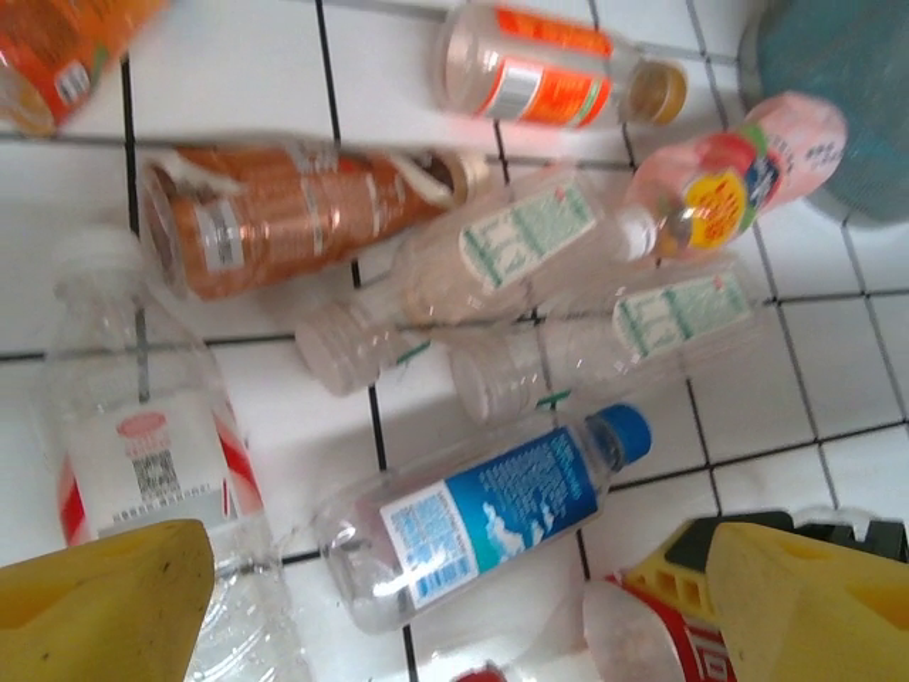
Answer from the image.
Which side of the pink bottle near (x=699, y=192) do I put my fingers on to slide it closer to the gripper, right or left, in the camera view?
right
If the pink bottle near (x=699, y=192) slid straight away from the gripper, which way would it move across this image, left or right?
right
